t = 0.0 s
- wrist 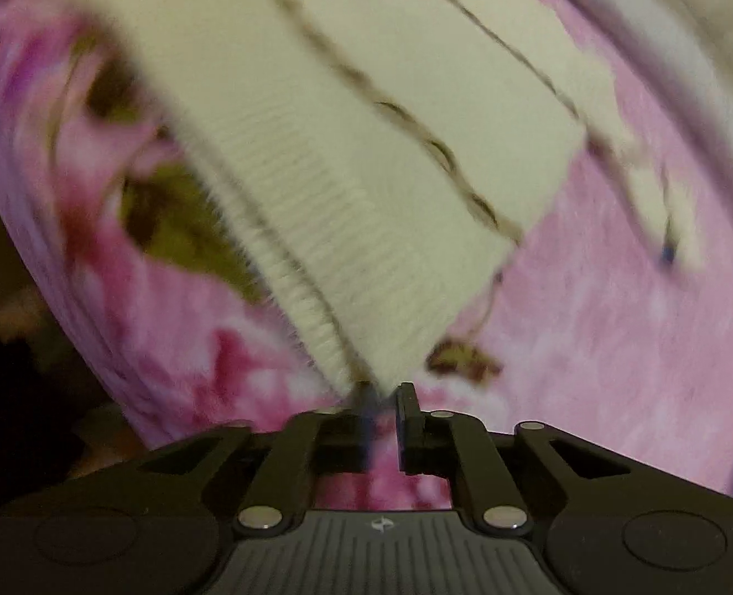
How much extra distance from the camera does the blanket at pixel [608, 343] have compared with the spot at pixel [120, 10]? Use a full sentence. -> Along the optical axis, the blanket at pixel [608, 343] is offset behind the spot at pixel [120, 10] by 8.3 cm.
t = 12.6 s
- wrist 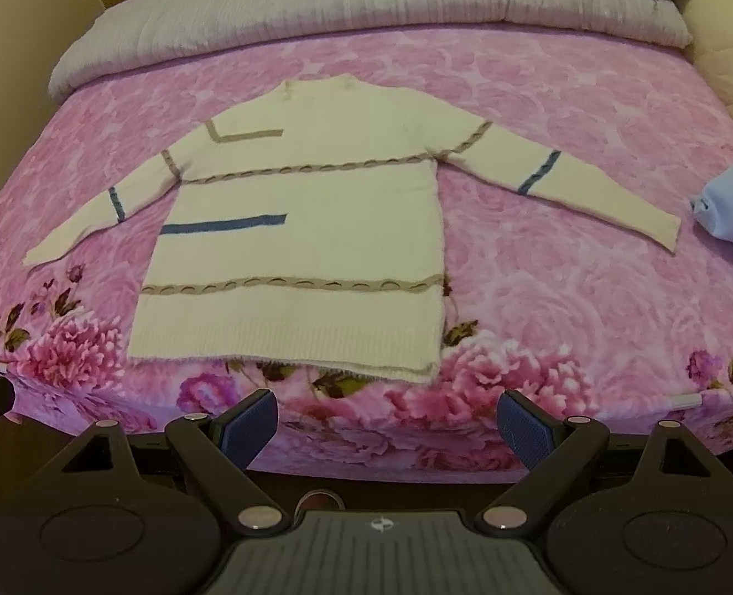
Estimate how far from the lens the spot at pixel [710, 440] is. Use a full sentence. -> The z-distance from the camera to the spot at pixel [710, 440] is 44.8 cm.
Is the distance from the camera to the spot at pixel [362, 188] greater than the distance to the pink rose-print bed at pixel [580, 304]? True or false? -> true
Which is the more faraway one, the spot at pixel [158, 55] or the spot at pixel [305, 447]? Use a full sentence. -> In this photo, of the spot at pixel [158, 55] and the spot at pixel [305, 447], the more distant one is the spot at pixel [158, 55].
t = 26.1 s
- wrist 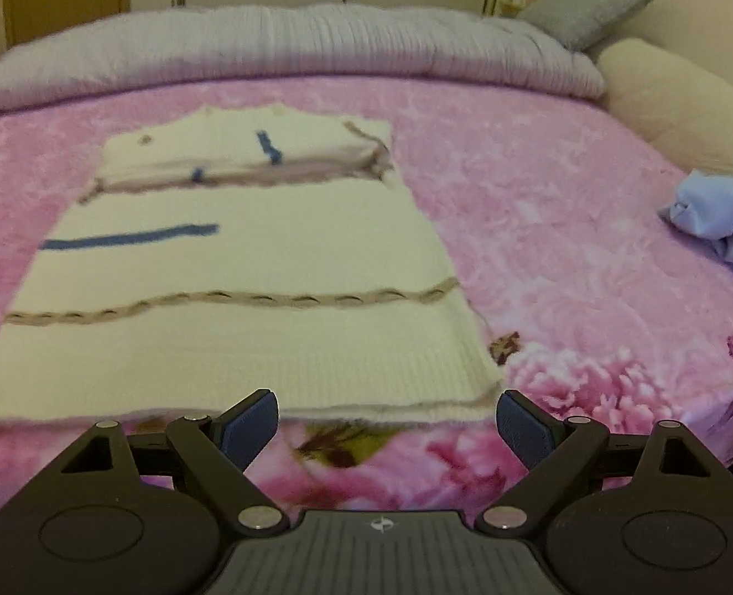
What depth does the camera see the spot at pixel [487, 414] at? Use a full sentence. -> The depth of the spot at pixel [487, 414] is 27.1 cm.
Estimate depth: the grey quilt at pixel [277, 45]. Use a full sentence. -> In this image, the depth of the grey quilt at pixel [277, 45] is roughly 82.1 cm.
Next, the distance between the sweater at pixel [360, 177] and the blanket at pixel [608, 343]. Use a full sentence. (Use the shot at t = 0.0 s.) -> Taking depth into account, the sweater at pixel [360, 177] and the blanket at pixel [608, 343] are 20.1 cm apart.
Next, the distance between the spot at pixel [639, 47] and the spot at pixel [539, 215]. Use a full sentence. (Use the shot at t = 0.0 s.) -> Going straight from the spot at pixel [639, 47] to the spot at pixel [539, 215] covers 72.5 cm.
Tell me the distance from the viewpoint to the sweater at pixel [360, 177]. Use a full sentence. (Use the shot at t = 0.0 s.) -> The z-distance from the camera to the sweater at pixel [360, 177] is 19.2 cm.
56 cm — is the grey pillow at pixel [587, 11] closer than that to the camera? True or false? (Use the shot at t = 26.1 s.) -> false
